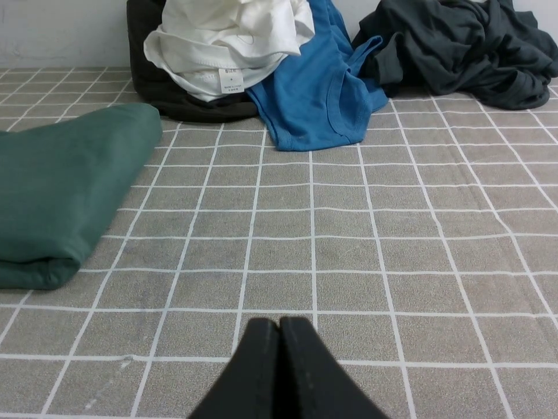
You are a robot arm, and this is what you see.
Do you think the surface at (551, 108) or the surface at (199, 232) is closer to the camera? the surface at (199, 232)
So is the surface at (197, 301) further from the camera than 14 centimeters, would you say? yes
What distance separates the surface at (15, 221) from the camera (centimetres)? 35.1 centimeters
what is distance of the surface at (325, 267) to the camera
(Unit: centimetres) 35.4 centimeters
